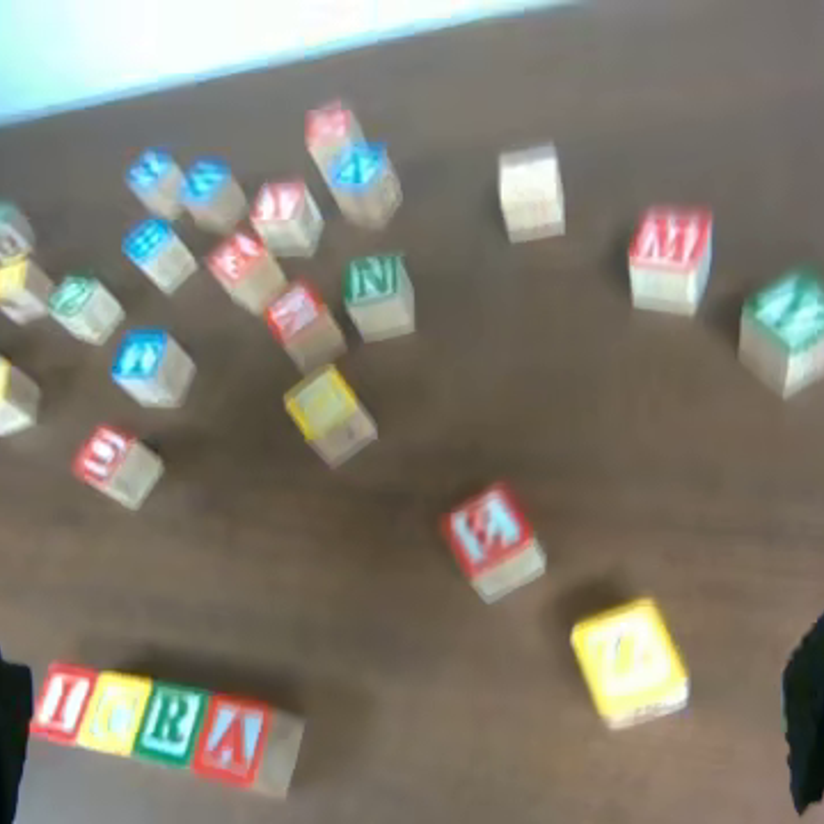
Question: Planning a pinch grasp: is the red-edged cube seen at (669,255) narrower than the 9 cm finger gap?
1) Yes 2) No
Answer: 1

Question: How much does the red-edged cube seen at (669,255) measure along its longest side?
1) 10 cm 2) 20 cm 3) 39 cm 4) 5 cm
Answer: 4

